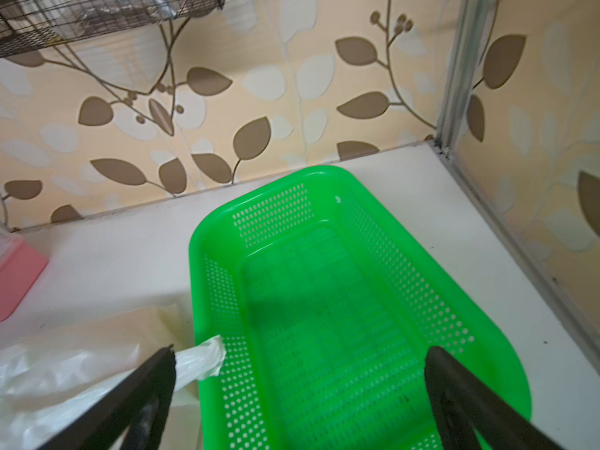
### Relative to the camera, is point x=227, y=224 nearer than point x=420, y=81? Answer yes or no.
Yes.

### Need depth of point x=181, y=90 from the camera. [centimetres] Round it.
Looks like 48 cm.

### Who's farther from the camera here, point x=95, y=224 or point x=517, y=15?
Point x=95, y=224 lies farther out.

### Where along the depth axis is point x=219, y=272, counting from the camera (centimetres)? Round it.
That's 39 cm.

